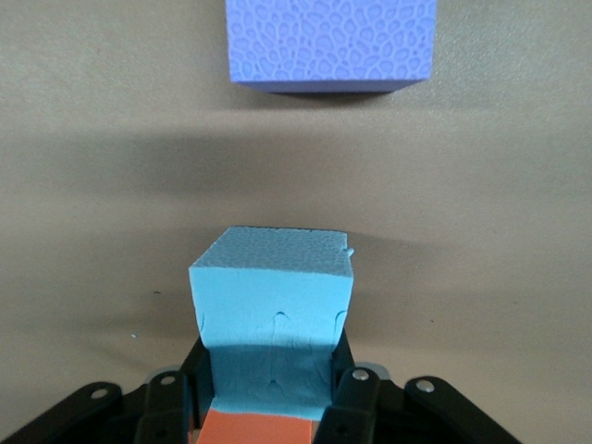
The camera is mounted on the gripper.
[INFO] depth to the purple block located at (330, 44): 9.4 centimetres.
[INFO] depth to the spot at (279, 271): 12.5 centimetres.
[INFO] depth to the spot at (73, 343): 20.9 centimetres.
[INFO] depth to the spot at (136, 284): 19.4 centimetres.
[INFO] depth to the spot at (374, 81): 10.2 centimetres.
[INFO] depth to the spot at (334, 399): 10.6 centimetres.
